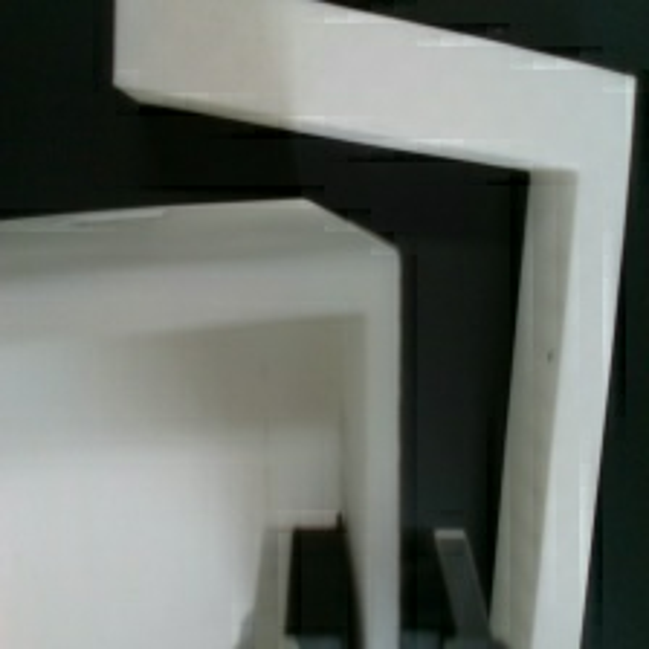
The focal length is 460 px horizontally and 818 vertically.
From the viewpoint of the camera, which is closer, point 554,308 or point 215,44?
point 215,44

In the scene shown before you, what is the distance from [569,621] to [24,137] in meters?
0.221

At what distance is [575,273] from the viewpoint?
0.163 metres

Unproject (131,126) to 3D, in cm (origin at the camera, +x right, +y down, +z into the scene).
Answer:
(-6.9, -3.8, 16.1)

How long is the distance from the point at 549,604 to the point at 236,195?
14.7cm

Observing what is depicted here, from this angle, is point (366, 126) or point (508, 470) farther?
point (508, 470)

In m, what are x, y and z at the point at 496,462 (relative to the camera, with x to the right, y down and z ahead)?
(0.071, 0.034, 0.195)

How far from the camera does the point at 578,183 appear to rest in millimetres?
159

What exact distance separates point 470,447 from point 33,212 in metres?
0.173

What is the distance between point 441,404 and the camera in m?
0.189

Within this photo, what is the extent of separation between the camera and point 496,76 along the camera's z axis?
0.488 ft

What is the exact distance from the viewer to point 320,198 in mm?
173

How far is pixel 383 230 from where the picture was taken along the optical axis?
178 millimetres

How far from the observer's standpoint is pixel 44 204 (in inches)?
6.26

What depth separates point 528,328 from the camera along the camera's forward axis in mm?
184

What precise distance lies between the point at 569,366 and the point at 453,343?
42mm
